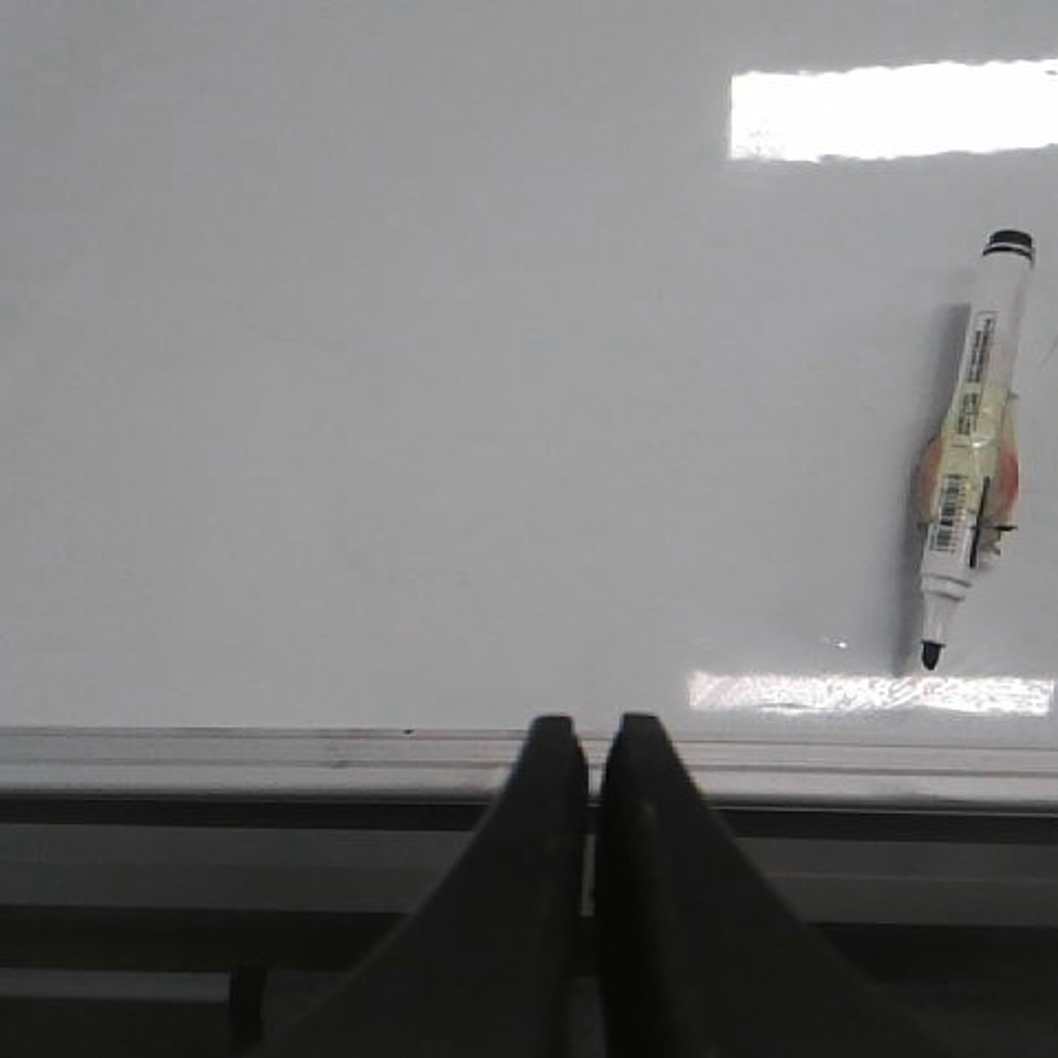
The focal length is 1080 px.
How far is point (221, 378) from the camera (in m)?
0.356
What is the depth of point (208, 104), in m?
0.383
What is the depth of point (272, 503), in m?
0.344
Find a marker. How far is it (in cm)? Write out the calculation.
Position in the image: (970, 468)
Opposite edges: (960, 600), (987, 242)
Size in the image = sqrt((987 - 960)^2 + (600 - 242)^2) = 359 px
Actual size: about 11.4 cm
Distance from the camera = focal length * actual size / size in the image = 1080 * 11.4 / 359 = 34.3 cm
